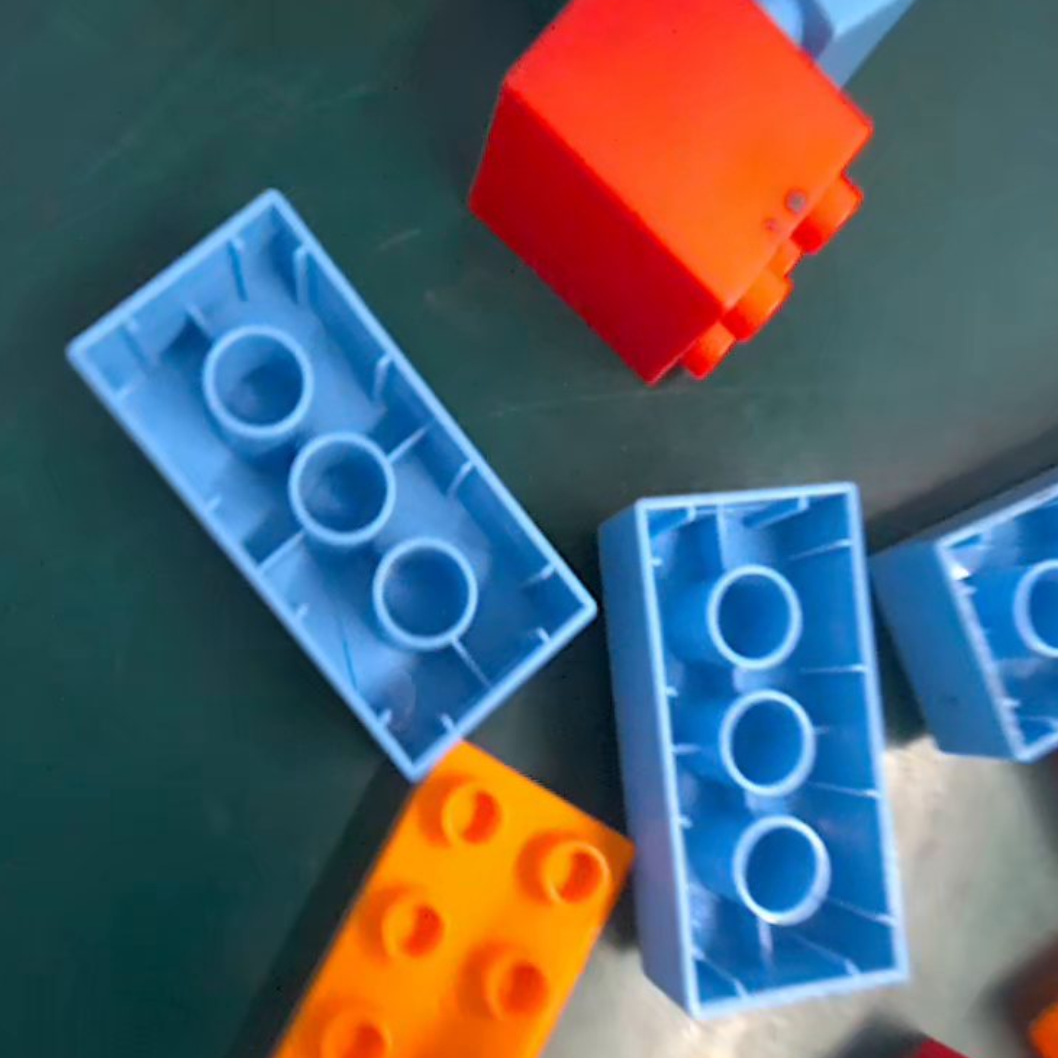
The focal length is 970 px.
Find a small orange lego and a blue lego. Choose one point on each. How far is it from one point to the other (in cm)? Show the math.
Small orange lego: at (416, 1036), depth ~ 13.1 cm
Blue lego: at (242, 367), depth ~ 12.3 cm
Offset across the image ~ 8.5 cm
Depth offset = 13.1 - 12.3 = 0.8 cm
Straight-line distance = sqrt(offset across the image**2 + depth offset**2) = sqrt(8.5**2 + 0.8**2) = 8.5 cm
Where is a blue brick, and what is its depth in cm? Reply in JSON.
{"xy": [735, 577], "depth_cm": 13.2}
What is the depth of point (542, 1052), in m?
0.145
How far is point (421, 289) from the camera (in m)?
0.145
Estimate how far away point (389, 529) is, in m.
0.129
